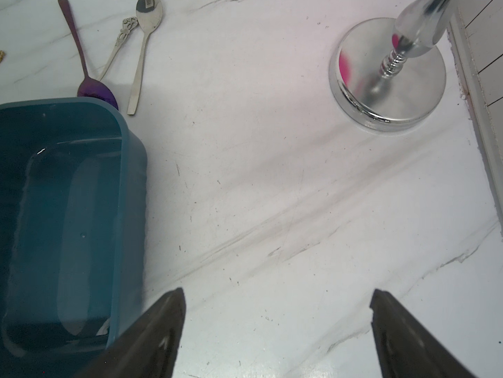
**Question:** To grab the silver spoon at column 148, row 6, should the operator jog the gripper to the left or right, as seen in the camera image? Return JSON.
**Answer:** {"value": "left"}

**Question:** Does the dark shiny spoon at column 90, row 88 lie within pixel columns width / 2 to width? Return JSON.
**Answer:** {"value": "no"}

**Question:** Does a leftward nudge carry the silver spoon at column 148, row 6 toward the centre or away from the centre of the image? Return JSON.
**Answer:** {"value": "away from the centre"}

